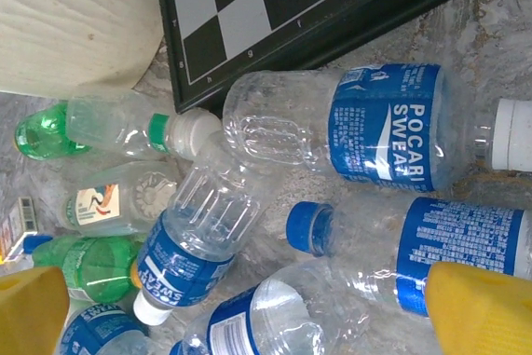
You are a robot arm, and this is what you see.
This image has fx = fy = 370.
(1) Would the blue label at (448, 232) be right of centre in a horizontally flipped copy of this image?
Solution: no
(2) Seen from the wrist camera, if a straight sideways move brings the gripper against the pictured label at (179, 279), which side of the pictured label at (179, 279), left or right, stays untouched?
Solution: left
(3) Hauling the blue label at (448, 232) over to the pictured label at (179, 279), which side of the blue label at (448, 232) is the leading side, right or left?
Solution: left
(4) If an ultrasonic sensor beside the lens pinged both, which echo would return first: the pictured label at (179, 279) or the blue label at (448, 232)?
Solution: the blue label
